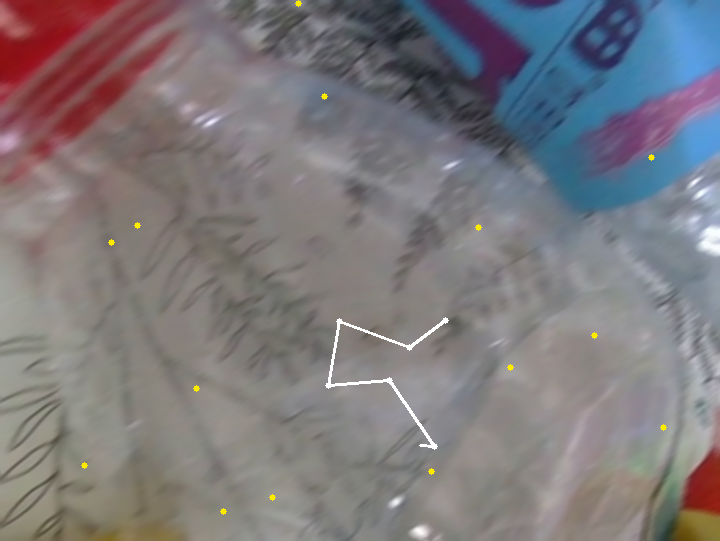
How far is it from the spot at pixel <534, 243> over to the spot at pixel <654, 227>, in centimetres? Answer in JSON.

{"result_cm": 2.6}

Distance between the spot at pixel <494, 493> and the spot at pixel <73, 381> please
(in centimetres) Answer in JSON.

{"result_cm": 6.6}

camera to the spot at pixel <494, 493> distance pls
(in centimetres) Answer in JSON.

{"result_cm": 10.0}

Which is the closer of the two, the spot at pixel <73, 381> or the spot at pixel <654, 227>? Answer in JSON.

{"result": "spot at pixel <73, 381>"}

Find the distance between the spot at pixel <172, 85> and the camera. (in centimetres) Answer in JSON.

{"result_cm": 9.0}

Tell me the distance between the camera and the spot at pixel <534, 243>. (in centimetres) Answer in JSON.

{"result_cm": 10.8}

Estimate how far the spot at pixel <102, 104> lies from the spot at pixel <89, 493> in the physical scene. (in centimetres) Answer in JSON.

{"result_cm": 5.4}

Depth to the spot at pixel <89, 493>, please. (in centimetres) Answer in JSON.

{"result_cm": 9.0}

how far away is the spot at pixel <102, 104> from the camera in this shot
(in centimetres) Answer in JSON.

{"result_cm": 8.7}

